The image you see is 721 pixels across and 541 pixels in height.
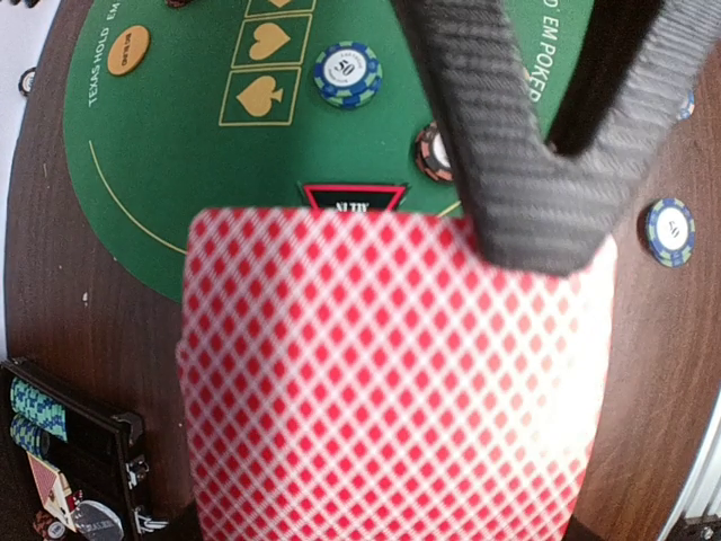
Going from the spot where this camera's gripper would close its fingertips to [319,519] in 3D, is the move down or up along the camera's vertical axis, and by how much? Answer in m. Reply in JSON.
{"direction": "up", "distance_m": 0.017}

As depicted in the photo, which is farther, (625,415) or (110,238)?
(110,238)

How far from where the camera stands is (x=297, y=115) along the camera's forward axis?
0.226 metres

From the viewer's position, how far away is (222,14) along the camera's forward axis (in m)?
0.230

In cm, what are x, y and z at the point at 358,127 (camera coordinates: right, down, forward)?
(-0.7, -9.5, 22.1)

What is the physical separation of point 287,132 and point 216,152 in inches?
2.13

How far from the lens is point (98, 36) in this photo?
0.251 metres

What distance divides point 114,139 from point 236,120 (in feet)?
0.404

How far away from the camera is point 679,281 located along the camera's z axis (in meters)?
0.197

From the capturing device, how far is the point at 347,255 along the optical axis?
0.048 meters

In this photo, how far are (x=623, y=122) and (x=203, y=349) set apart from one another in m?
0.062

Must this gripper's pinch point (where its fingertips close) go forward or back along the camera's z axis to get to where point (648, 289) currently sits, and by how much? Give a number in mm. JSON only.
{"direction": "forward", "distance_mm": 109}

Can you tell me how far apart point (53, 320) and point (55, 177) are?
0.140 m

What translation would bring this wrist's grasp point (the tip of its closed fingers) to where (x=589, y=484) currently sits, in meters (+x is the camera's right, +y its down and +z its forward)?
(0.157, 0.093, 0.122)

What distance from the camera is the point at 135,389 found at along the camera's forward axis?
0.267m

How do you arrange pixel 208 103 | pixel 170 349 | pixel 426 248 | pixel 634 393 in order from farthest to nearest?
1. pixel 170 349
2. pixel 208 103
3. pixel 634 393
4. pixel 426 248

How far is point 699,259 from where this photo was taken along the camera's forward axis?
0.193 metres

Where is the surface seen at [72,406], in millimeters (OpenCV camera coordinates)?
(-259, 108, 247)

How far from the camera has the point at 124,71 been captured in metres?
0.243

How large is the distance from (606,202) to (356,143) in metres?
0.203

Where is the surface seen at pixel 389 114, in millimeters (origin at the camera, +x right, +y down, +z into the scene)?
(12, -103, 218)

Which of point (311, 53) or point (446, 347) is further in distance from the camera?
point (311, 53)

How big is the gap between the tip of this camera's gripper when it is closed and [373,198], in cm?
15.6

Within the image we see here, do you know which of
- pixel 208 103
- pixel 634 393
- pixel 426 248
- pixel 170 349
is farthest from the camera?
pixel 170 349

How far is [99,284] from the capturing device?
0.266 m

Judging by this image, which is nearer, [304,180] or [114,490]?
[304,180]

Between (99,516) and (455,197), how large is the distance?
0.446 m
